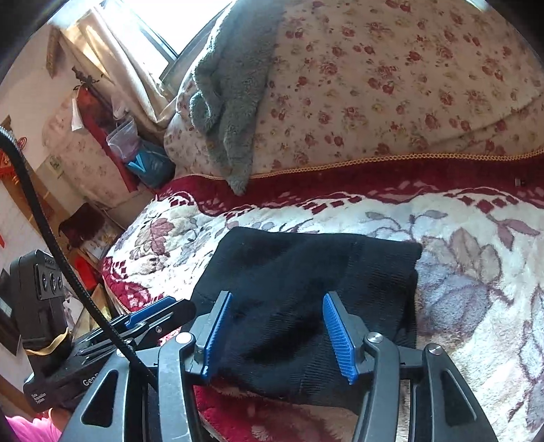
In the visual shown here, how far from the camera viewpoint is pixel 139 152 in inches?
35.84

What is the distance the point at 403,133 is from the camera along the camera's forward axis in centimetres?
31.0

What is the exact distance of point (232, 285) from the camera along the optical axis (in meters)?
0.210

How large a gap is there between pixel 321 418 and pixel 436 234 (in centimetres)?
21.7

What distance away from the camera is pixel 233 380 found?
0.420 feet

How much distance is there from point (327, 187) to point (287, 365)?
1.168 feet

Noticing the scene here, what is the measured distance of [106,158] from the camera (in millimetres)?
1147

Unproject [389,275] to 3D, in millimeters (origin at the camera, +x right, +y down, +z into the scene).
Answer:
(79, 35, 124)

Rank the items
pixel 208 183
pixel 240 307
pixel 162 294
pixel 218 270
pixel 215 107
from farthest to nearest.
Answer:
pixel 208 183 > pixel 215 107 > pixel 162 294 > pixel 218 270 > pixel 240 307

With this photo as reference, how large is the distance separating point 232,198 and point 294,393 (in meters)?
0.562

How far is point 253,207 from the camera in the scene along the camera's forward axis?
1.768 feet

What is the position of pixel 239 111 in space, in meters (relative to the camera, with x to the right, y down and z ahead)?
(-0.085, -0.286, 0.497)

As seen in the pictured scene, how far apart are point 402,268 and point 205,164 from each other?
0.708 meters

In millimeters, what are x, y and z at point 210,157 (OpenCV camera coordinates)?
(-196, -206, 649)

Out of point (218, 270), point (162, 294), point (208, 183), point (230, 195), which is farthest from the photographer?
point (208, 183)

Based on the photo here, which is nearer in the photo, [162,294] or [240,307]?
[240,307]

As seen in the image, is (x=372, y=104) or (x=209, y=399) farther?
(x=372, y=104)

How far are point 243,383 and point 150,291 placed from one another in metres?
0.492

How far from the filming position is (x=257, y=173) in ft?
1.860

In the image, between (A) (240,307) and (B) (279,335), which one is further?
(A) (240,307)

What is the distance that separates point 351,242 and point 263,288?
88 millimetres

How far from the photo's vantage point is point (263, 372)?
0.402 ft

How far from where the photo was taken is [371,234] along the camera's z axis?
24.8cm
